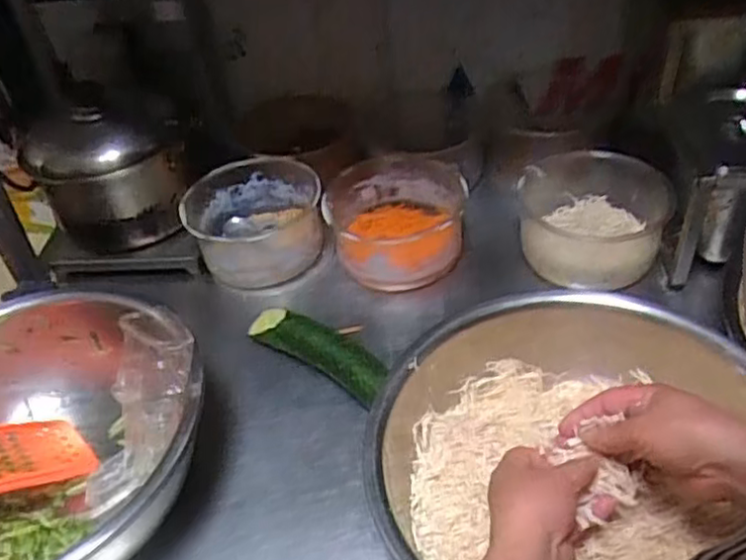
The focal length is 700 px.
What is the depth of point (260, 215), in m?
0.87
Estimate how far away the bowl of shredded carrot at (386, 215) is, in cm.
89.6
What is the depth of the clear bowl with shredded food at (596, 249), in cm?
85.5
